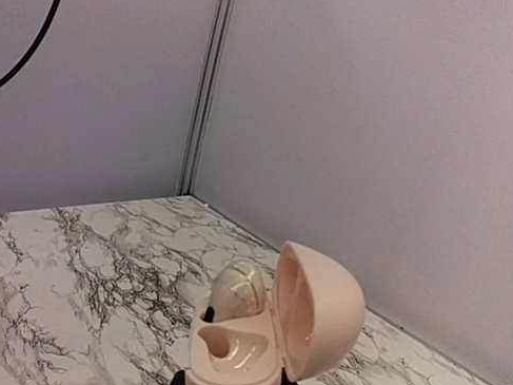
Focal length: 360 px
> How wide is the pale earbud where the fingers would close on it? Use mm.
Best guess: 14 mm.
> The small cream-pink pebble-shaped charging case seen at x=304, y=332 and the pale earbud seen at x=236, y=288: distance? Use mm.
approx 21 mm
> Estimate the camera's range to the small cream-pink pebble-shaped charging case. Use mm.
Around 74 mm.
> Guess how far the lid is from the lens. Use mm.
73 mm.
